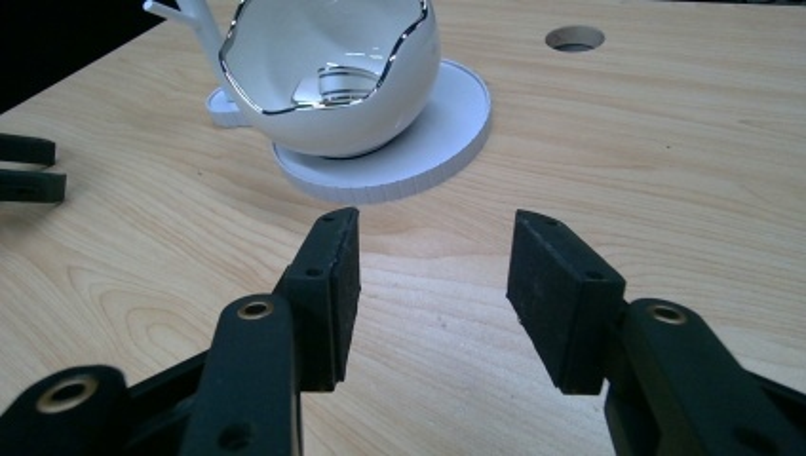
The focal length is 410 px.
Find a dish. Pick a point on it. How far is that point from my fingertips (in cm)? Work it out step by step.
Where the fingertips would meet: pixel (434, 259), depth ≈ 11.2 cm
Dish: pixel (428, 143), depth ≈ 27.9 cm
Forward = object depth − fingertip depth = 27.9 − 11.2 = 16.7 cm
Right of the fingertips ≈ 0.9 cm
Down from the fingertips ≈ -6.6 cm
Total distance = √(forward² + right² + down²) = √(16.7² + 0.9² + (-6.6)²) = 18.0 cm
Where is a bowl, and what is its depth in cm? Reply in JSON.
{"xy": [333, 86], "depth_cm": 28.7}
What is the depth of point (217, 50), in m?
0.33
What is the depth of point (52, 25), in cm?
67.3
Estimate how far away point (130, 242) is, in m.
0.29
